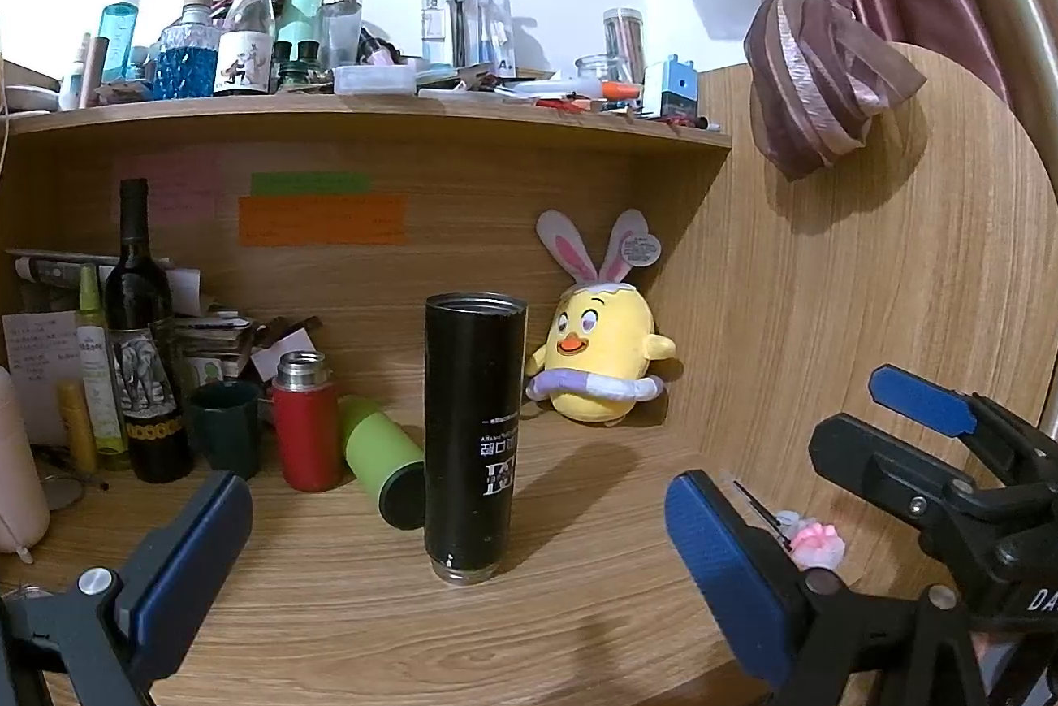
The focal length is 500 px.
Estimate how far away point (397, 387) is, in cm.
67.9
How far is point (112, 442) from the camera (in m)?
0.425
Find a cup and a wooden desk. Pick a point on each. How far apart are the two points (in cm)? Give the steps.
Cup: at (472, 438), depth ≈ 30.5 cm
Wooden desk: at (329, 629), depth ≈ 28.8 cm
Gap across the image ≈ 16.6 cm
Depth gap = 30.5 - 28.8 = 1.7 cm
Total distance = √(gap across the image² + depth gap²) = √(16.6² + 1.7²) = 16.7 cm
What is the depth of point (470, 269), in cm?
66.3
